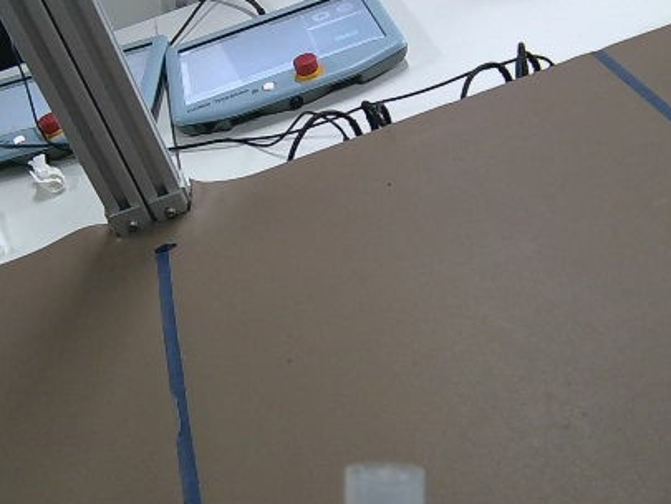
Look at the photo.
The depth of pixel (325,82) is 89.4 cm.
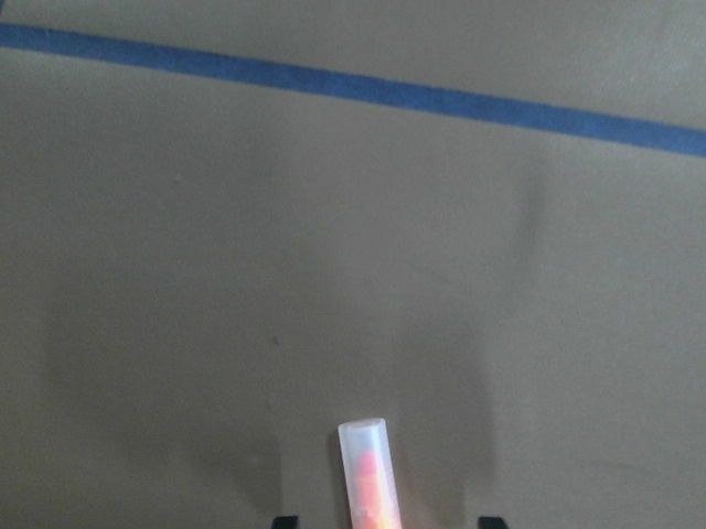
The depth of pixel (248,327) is 18.1 cm.
